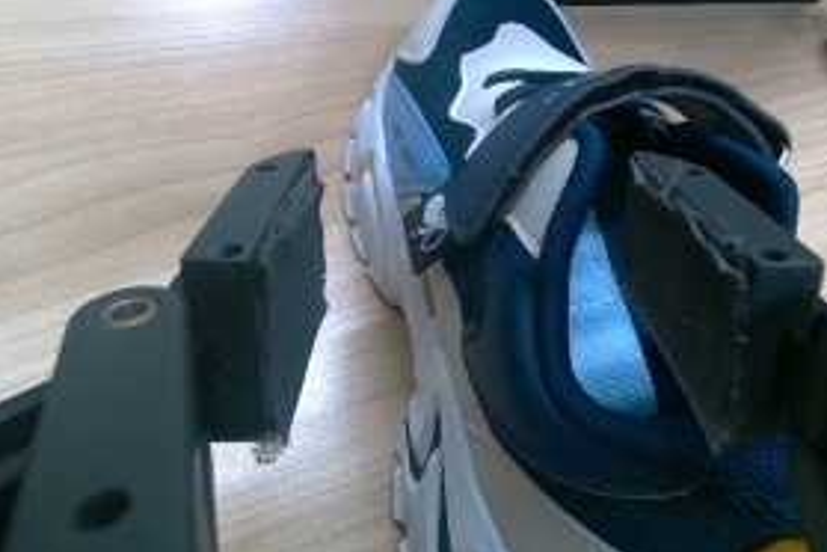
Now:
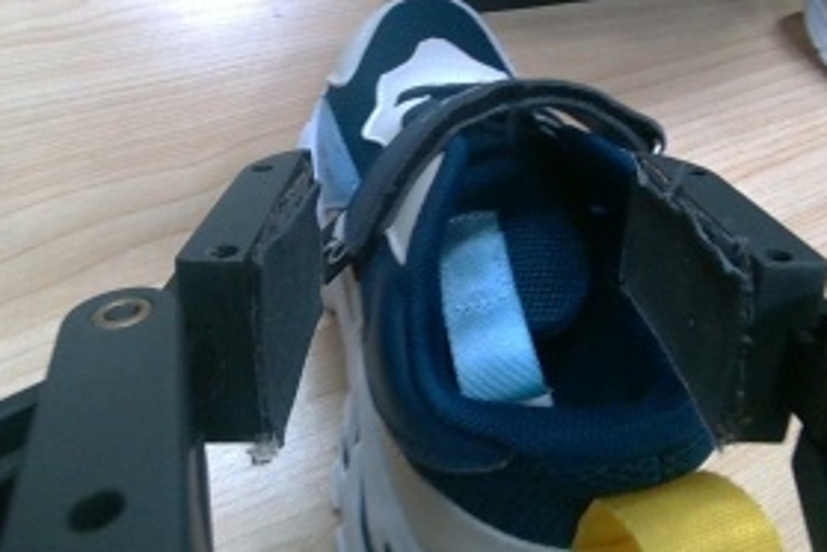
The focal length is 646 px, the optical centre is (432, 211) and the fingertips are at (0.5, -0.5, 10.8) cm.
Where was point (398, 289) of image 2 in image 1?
[527, 283]
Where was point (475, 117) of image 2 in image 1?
[607, 102]
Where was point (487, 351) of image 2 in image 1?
[596, 359]
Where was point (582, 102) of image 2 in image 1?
[715, 97]
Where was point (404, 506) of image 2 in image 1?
[500, 524]
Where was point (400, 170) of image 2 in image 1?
[526, 153]
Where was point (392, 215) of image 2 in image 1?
[513, 201]
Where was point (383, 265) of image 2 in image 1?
[505, 256]
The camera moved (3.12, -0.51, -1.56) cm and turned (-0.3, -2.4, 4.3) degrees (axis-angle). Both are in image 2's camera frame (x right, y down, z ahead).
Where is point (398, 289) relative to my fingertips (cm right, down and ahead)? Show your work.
Match in image 1: (527, 283)
Lens distortion: small
With the camera's turn undone = (527, 283) rotated by (0.3, 2.4, -4.3) degrees = (560, 272)
Shift in x = 560 - 398 = 162 px
Pixels from centre = 560 - 432 = 128 px
Depth = (focal length * move right - pixels from centre * move ahead) / shift = (646 * 3.12 - 128 * (-1.56)) / 162 = (2015.52 - (-199.68)) / 162 = 2215.2 / 162 = 13.7 cm
Right of the camera = (x - centre x) * depth / focal length = (398 - 432) * 13.7 / 646 = -0.7 cm
Down from the camera = (y - centre y) * depth / focal length = (289 - 211) * 13.7 / 646 = 1.7 cm
Offset = (right, down, depth) - fingertips = (-0.7, 1.7, 13.7) - (0.5, -0.5, 10.8) = (-1.2, 2.2, 2.9) cm
If I closed now, would that point be between the fingertips? no
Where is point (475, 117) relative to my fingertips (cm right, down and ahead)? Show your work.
Match in image 1: (607, 102)
Lens distortion: small
With the camera's turn undone = (607, 102) rotated by (0.3, 2.4, -4.3) degrees = (628, 83)
Shift in x = 628 - 475 = 153 px
Pixels from centre = 628 - 432 = 196 px
Depth = (focal length * move right - pixels from centre * move ahead) / shift = (646 * 3.12 - 196 * (-1.56)) / 153 = (2015.52 - (-305.76)) / 153 = 2321.28 / 153 = 15.2 cm
Right of the camera = (x - centre x) * depth / focal length = (475 - 432) * 15.2 / 646 = 1.0 cm
Down from the camera = (y - centre y) * depth / focal length = (117 - 211) * 15.2 / 646 = -2.2 cm
Offset = (right, down, depth) - fingertips = (1.0, -2.2, 15.2) - (0.5, -0.5, 10.8) = (0.5, -1.7, 4.4) cm
If I closed now, would that point be between the fingertips? no
